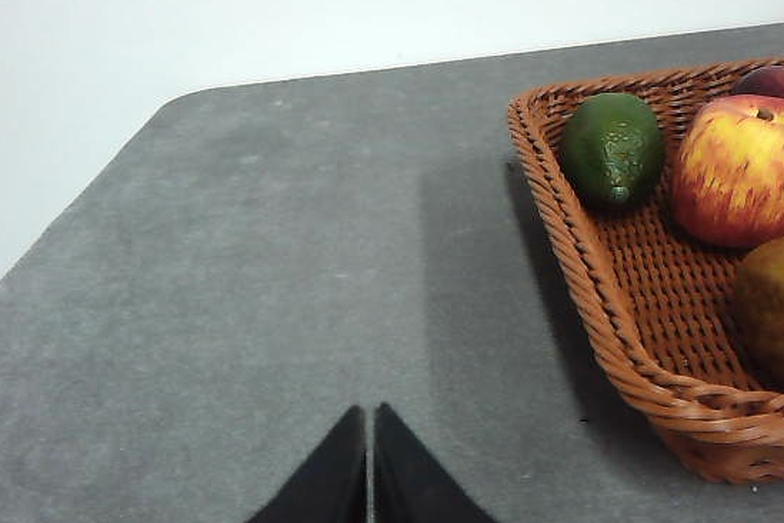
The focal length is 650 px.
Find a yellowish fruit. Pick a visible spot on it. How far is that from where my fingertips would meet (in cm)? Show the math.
Where the fingertips would meet: at (376, 424), depth ~ 12.3 cm
Yellowish fruit: at (779, 307), depth ~ 24.0 cm
Forward = object depth - fingertip depth = 24.0 - 12.3 = 11.7 cm
Right of the fingertips ~ 14.9 cm
Down from the fingertips ~ -1.5 cm
Total distance = sqrt(forward**2 + right**2 + down**2) = sqrt(11.7**2 + 14.9**2 + (-1.5)**2) = 19.0 cm
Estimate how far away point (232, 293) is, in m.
0.374
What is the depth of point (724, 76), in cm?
39.9
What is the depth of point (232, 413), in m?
0.293
